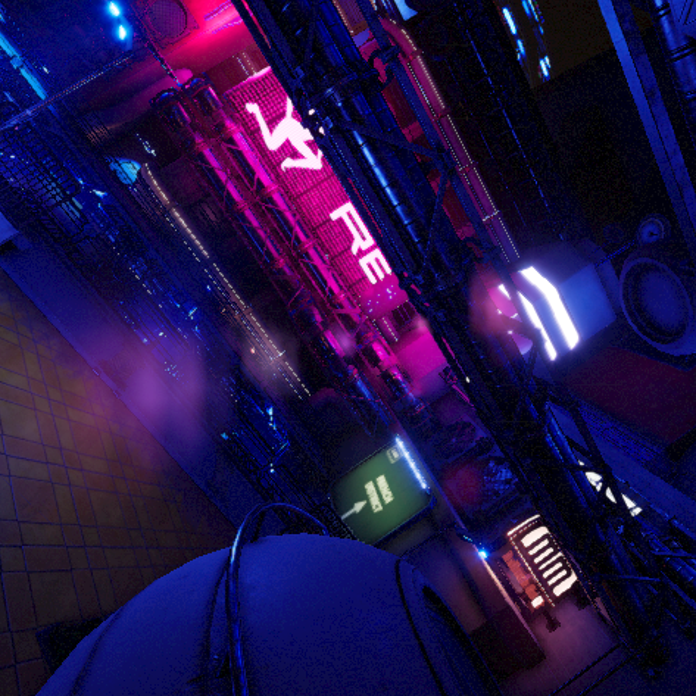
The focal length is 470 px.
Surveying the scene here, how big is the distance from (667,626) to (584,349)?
1313 inches

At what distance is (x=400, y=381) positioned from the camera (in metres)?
33.9

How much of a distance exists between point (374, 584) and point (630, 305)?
24435 mm

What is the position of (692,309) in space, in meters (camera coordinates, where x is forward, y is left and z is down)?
(20.10, -15.74, -1.75)

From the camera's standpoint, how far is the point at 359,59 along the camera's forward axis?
10.7 meters

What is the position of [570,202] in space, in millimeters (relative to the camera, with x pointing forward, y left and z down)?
(47500, -23668, -15474)

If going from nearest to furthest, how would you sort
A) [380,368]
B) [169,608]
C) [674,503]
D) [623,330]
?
[169,608]
[674,503]
[380,368]
[623,330]

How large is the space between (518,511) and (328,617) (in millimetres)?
20917

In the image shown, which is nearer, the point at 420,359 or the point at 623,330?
the point at 420,359

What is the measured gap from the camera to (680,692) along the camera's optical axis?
588 inches

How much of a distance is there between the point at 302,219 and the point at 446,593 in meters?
31.0

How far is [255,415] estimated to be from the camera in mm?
33211

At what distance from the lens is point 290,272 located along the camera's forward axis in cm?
3834

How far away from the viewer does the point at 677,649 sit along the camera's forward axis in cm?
1587

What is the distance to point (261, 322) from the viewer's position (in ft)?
136

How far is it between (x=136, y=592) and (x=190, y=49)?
1904 inches

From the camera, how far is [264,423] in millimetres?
31876

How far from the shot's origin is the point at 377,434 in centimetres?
3395

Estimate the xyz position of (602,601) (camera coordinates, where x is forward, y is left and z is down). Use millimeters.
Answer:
(16038, -8954, 8837)

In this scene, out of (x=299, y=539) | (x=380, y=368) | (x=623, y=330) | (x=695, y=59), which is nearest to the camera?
(x=695, y=59)

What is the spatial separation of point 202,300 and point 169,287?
2.23 meters

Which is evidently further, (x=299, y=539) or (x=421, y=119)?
(x=421, y=119)

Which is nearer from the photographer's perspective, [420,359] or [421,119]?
[421,119]
